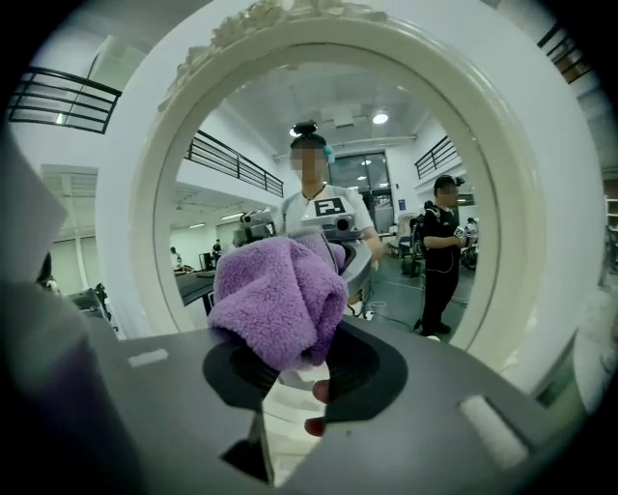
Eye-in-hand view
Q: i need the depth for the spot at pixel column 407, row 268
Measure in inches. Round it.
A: 129 in
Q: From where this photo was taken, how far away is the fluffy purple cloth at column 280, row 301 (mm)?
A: 72 mm
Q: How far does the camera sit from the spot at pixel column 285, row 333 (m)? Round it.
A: 0.07 m
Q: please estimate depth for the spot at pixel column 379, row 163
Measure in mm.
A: 5419 mm
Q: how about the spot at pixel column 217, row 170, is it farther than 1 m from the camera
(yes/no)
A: yes
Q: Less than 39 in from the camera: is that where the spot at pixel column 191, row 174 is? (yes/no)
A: no
